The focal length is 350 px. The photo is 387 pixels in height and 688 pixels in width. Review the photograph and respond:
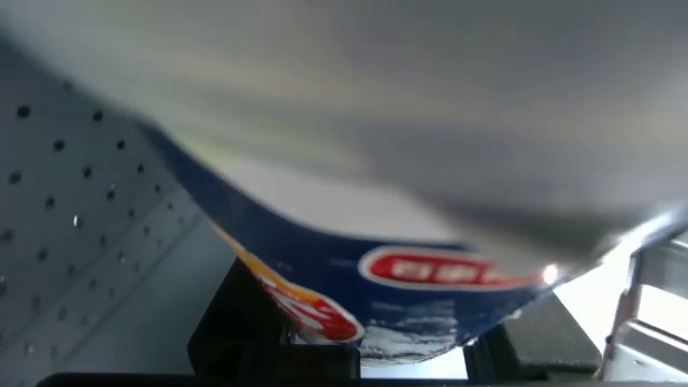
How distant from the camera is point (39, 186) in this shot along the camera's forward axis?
18.7 centimetres

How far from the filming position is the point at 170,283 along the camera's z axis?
0.29 meters

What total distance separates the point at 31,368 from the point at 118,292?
0.215ft

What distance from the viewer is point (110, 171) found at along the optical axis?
220mm

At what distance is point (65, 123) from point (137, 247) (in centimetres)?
11.6

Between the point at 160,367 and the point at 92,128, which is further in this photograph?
the point at 160,367

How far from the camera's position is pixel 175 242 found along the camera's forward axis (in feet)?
1.00

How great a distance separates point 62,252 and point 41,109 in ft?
0.30

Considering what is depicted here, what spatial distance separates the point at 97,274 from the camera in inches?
9.76

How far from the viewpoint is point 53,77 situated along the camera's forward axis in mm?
170

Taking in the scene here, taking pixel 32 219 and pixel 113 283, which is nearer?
pixel 32 219

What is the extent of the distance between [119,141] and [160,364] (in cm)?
16.3

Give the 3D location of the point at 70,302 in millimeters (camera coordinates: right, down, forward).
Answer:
(-187, 71, 239)

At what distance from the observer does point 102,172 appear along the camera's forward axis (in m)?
0.22

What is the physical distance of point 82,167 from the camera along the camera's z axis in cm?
20.3

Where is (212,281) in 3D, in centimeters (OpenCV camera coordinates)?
(-10.9, 6.9, 29.2)

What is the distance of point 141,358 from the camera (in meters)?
0.26

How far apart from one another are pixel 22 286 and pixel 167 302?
3.77 inches

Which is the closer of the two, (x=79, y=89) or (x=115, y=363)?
(x=79, y=89)

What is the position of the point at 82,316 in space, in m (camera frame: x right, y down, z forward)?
(-0.189, 0.086, 0.253)

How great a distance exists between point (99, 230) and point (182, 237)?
80 mm
